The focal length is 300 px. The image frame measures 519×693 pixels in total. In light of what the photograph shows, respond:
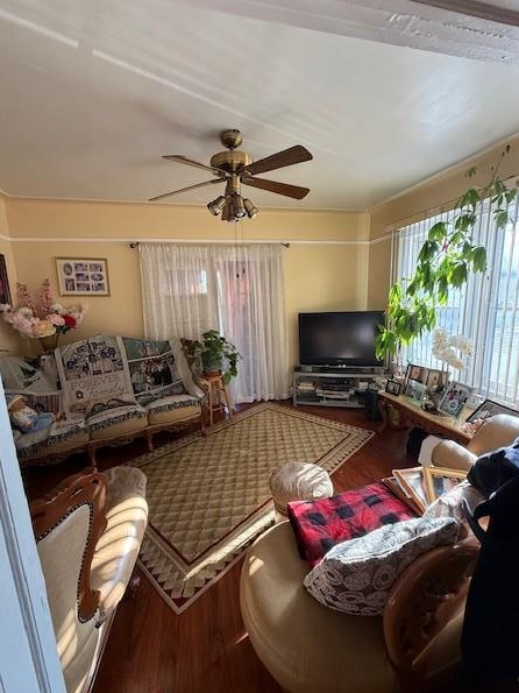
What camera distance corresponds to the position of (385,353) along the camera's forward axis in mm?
3291

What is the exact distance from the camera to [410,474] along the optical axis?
5.15ft

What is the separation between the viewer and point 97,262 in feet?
11.1

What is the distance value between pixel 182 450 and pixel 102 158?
2.46 m

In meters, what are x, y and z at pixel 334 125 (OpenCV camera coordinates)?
(0.47, -1.38, 1.95)

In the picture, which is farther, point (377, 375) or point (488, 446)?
point (377, 375)

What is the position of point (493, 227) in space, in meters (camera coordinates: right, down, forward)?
(1.81, -0.91, 2.36)

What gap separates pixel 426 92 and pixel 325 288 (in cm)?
251

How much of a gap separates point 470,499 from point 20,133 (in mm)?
3013

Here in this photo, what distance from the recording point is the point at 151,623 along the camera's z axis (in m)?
1.35

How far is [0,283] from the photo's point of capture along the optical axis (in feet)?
9.50

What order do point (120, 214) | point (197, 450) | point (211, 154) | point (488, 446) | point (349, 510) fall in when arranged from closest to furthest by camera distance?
1. point (349, 510)
2. point (488, 446)
3. point (211, 154)
4. point (197, 450)
5. point (120, 214)

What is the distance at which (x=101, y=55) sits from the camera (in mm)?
1353

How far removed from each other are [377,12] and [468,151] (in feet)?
7.84

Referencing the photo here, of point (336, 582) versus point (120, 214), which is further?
point (120, 214)

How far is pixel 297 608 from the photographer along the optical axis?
0.99m

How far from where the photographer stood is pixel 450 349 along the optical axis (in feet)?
7.82

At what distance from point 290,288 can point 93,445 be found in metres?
2.80

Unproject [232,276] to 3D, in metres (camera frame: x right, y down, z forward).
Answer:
(-0.33, -0.84, 3.76)

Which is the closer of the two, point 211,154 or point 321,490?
point 321,490

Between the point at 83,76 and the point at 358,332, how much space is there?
322 cm

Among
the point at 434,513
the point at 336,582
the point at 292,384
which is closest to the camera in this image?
the point at 336,582

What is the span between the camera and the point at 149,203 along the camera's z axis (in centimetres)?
339
